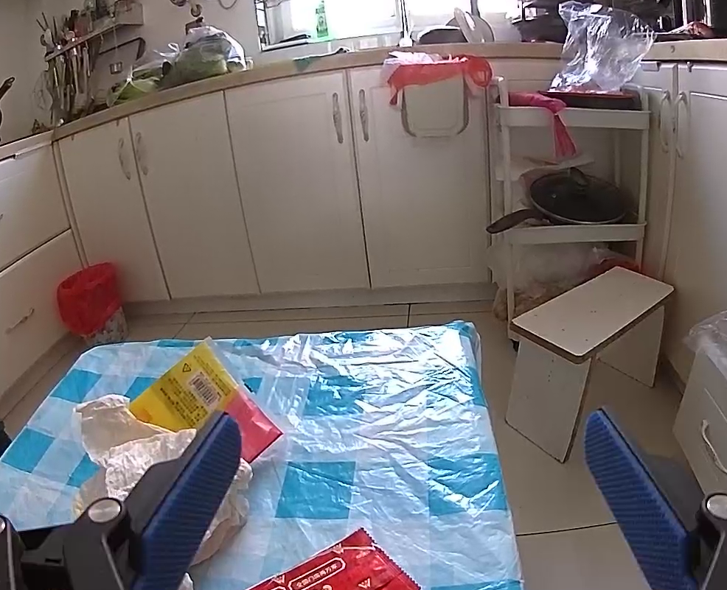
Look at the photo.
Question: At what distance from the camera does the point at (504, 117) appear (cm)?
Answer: About 88.5cm.

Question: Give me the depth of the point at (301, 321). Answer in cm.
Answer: About 141.2cm.

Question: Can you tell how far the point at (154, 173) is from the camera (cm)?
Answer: About 132.5cm.

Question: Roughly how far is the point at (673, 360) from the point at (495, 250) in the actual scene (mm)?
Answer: About 555mm.

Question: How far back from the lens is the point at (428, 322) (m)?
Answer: About 1.316m.

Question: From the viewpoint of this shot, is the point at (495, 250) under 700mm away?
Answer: No.

